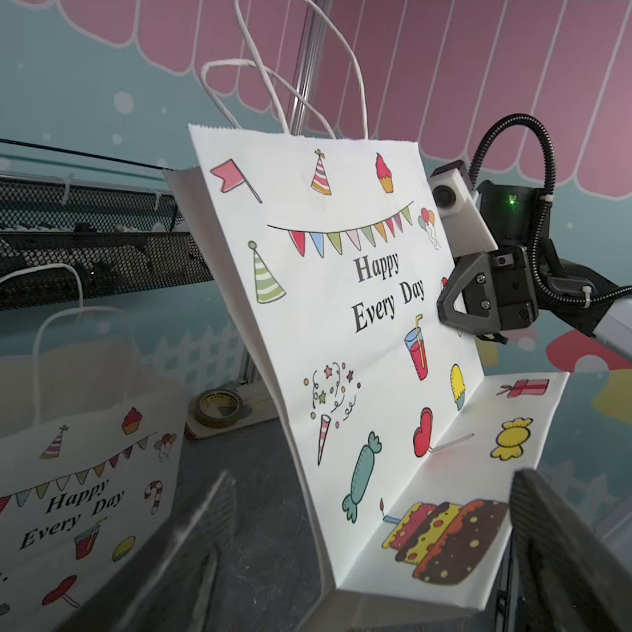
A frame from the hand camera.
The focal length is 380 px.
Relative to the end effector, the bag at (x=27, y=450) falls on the left.
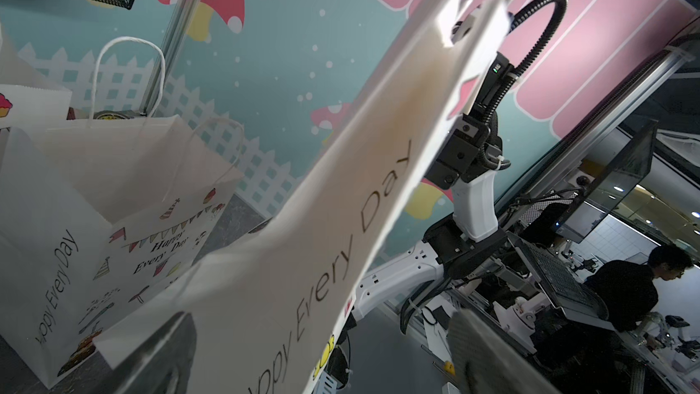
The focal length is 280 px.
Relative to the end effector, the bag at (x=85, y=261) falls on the left.
